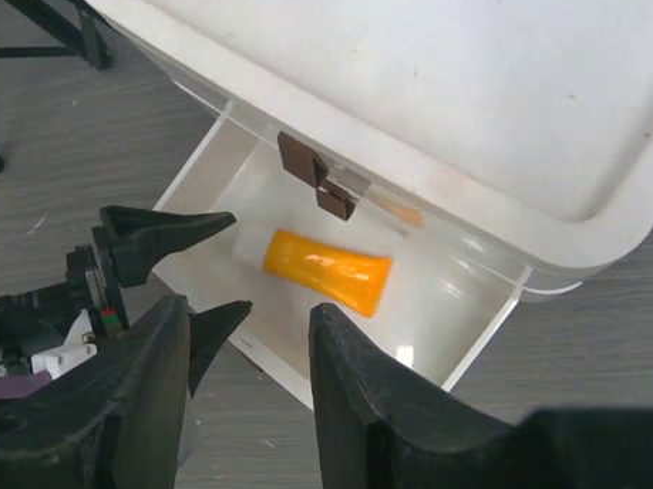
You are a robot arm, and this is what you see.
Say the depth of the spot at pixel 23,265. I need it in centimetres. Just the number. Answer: 55.2
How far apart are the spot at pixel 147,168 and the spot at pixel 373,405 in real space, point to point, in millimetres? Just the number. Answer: 492
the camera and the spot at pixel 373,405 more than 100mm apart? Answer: no
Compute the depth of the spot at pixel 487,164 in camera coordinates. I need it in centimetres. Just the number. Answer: 23.5
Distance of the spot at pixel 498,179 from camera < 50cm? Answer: yes
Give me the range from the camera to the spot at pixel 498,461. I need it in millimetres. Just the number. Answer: 42
